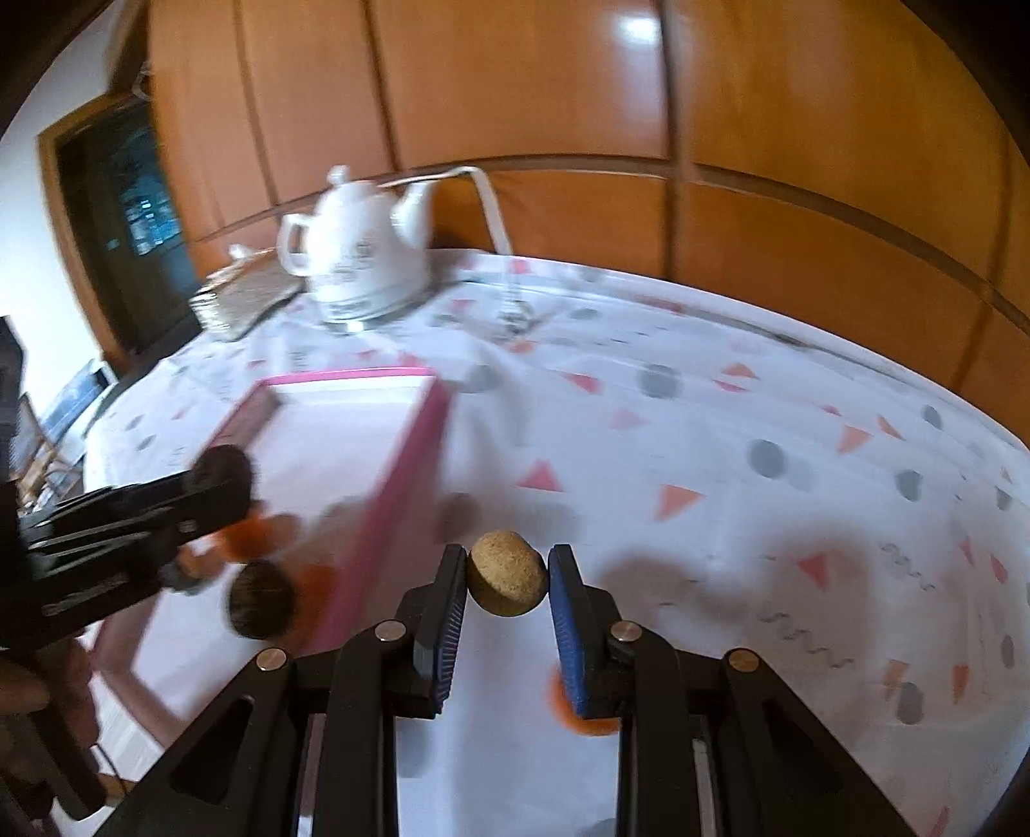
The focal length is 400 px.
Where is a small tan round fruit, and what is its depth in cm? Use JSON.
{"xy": [507, 573], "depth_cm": 10.9}
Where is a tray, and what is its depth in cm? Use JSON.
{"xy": [412, 464], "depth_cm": 23.8}
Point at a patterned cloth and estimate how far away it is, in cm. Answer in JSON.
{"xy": [741, 464], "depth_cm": 23.1}
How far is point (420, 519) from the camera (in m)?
0.222
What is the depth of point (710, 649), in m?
0.156
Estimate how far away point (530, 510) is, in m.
0.225
